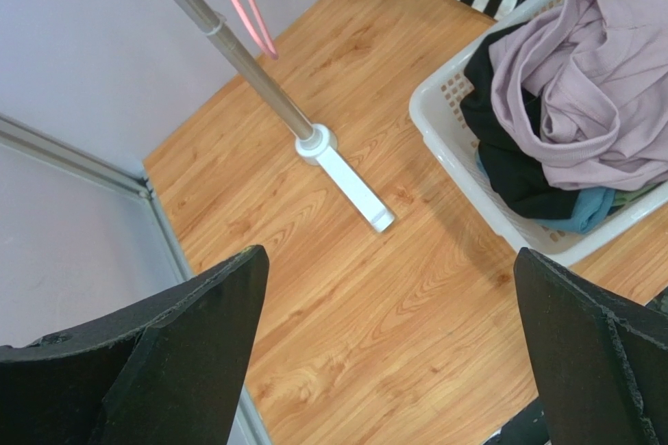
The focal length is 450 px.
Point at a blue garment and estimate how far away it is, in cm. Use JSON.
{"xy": [595, 199], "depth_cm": 41.7}
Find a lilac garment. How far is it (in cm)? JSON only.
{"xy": [635, 59], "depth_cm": 39.7}
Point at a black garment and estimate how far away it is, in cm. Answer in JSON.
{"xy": [538, 200], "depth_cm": 43.8}
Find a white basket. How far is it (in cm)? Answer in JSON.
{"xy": [434, 107], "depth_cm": 52.7}
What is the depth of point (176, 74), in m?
0.74
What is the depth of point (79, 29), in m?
0.62
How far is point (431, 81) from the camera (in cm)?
51.6
